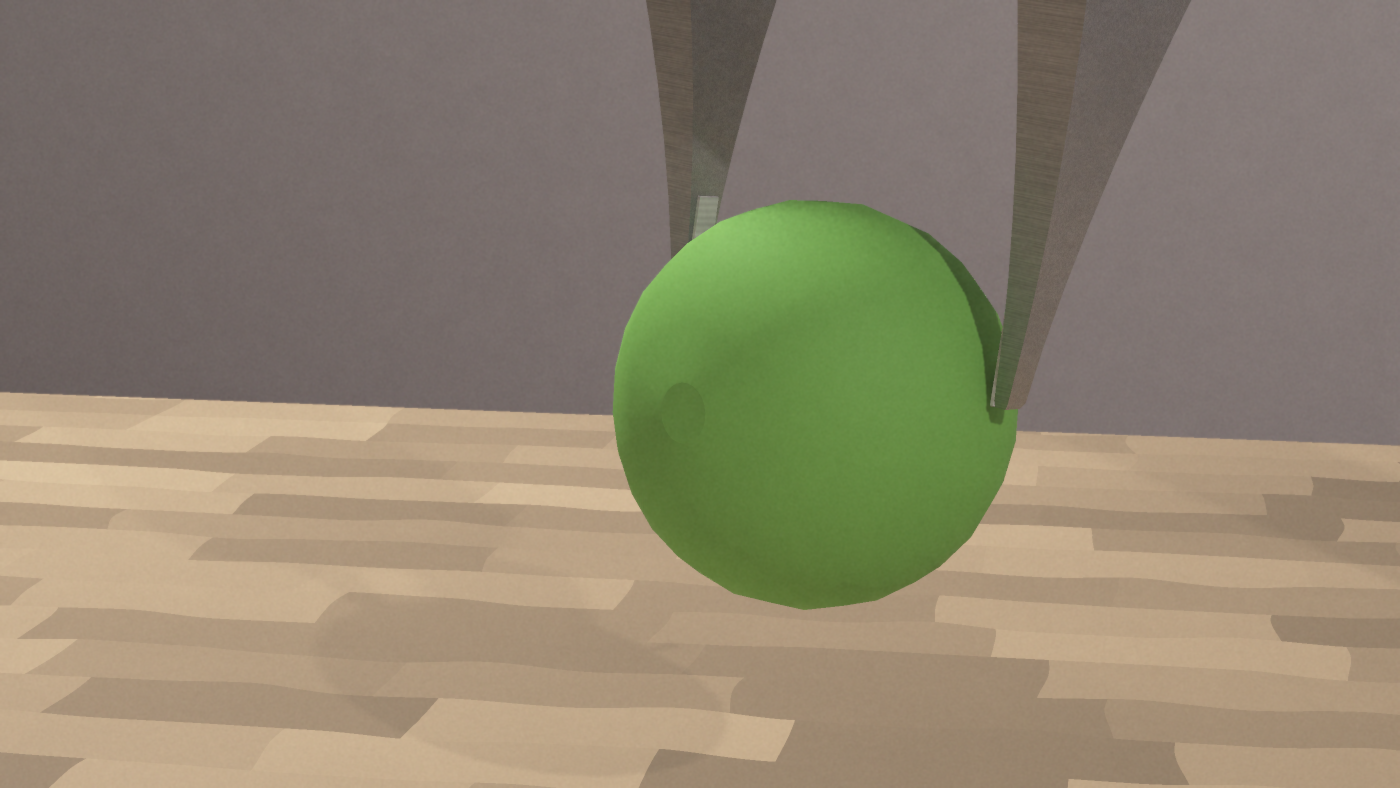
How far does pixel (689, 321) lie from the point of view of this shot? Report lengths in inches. 17.1 inches
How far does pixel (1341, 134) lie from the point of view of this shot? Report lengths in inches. 113.4 inches
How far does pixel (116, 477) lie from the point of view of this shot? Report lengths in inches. 31.0 inches
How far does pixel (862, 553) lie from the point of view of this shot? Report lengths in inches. 17.0 inches
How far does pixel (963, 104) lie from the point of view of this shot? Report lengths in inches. 121.3 inches
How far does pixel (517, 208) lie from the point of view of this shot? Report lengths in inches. 133.7 inches
